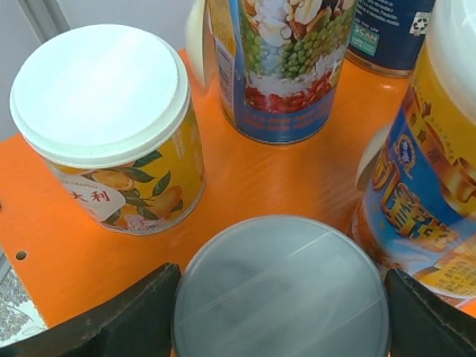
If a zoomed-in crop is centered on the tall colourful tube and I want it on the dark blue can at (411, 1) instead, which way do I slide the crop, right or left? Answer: Right
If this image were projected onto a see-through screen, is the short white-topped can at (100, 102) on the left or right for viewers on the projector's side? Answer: Left
